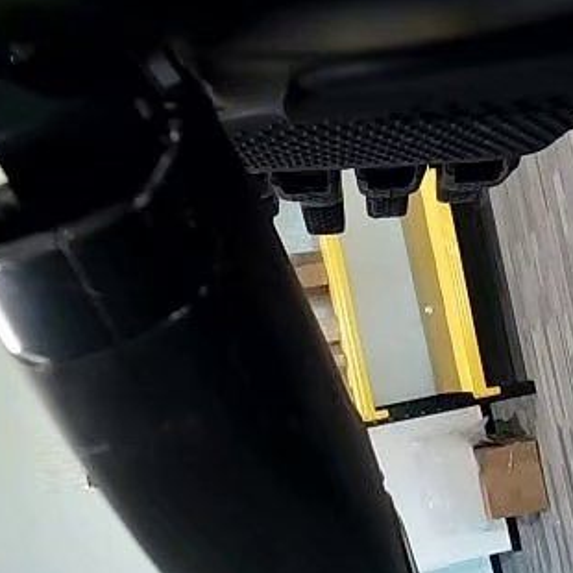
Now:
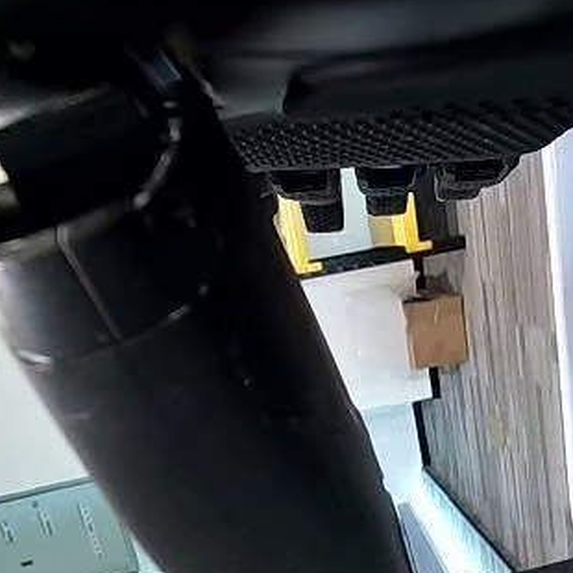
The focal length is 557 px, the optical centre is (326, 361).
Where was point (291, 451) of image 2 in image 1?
on the gripper
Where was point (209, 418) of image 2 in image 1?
on the gripper
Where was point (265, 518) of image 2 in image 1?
on the gripper
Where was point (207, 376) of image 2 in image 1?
on the gripper
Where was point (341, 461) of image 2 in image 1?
on the gripper
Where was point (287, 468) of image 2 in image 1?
on the gripper
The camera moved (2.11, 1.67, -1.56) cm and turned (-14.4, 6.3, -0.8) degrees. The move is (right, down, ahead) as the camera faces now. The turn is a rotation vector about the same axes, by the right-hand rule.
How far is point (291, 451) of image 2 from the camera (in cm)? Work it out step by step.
Match in image 1: it moves with the camera, so can't triangulate
Estimated depth ≈ 6.8 cm
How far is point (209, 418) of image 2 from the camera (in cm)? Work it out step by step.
Match in image 1: it moves with the camera, so can't triangulate
Estimated depth ≈ 6.2 cm
